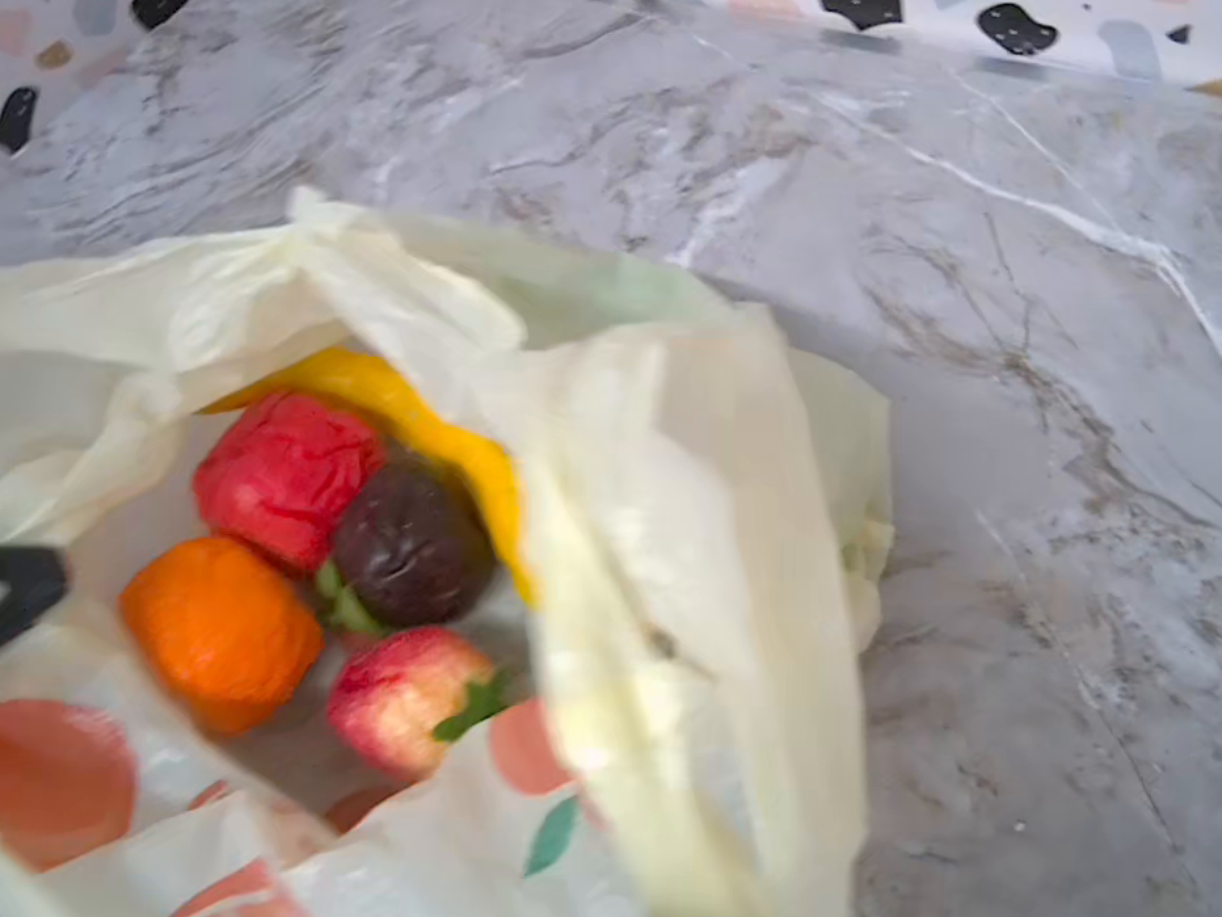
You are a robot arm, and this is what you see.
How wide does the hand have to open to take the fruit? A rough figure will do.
around 5 cm
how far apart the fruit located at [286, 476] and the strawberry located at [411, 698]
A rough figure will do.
around 10 cm
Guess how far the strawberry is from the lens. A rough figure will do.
around 31 cm
